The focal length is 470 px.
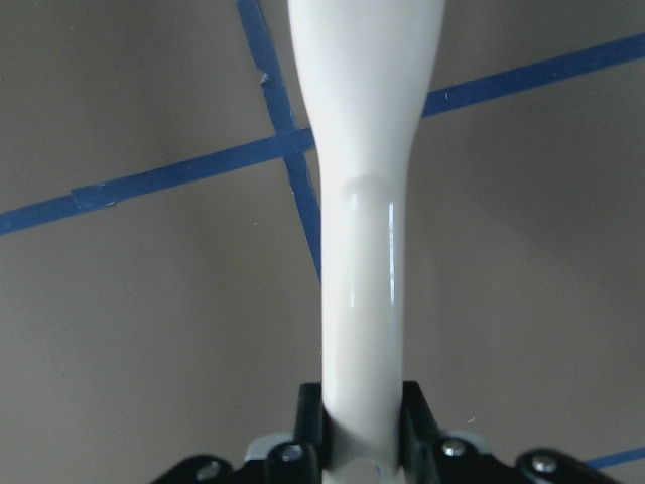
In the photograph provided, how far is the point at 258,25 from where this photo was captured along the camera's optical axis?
185 mm

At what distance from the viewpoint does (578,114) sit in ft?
0.68

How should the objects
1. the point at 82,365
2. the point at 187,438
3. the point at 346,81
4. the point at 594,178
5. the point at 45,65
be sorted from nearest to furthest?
the point at 346,81 → the point at 45,65 → the point at 594,178 → the point at 82,365 → the point at 187,438

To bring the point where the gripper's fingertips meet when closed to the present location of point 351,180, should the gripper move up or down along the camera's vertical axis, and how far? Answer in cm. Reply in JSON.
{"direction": "up", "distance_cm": 7.6}

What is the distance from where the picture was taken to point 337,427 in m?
0.14

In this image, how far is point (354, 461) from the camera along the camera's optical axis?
0.440 feet

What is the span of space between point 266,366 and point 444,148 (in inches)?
5.74

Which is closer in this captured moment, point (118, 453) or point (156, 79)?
point (156, 79)

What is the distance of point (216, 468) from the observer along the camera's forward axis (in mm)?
104

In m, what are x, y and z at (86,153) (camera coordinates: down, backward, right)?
(-0.037, -0.203, -0.106)

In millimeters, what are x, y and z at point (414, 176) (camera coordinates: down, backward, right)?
(-28, -214, 39)

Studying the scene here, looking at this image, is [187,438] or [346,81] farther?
[187,438]

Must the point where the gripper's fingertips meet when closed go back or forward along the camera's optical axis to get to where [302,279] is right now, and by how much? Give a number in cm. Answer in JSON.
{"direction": "forward", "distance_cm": 7.3}

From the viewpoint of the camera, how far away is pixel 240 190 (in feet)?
0.70

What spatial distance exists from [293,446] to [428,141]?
5.63 inches

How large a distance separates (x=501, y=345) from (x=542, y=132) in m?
0.12

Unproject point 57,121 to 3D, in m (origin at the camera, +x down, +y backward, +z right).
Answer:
(-0.050, -0.198, -0.115)

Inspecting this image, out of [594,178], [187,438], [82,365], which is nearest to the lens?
[594,178]

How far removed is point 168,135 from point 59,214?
0.214 feet

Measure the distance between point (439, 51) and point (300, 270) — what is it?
0.384ft

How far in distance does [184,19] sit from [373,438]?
16.7cm

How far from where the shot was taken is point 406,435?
0.14 meters

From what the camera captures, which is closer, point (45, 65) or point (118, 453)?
point (45, 65)

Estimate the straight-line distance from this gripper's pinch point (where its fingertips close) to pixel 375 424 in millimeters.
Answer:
27

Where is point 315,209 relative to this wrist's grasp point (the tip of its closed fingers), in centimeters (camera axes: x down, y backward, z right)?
(-7.4, -5.8, -1.7)

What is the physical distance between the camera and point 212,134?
20.2 centimetres

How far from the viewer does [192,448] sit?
0.27 meters
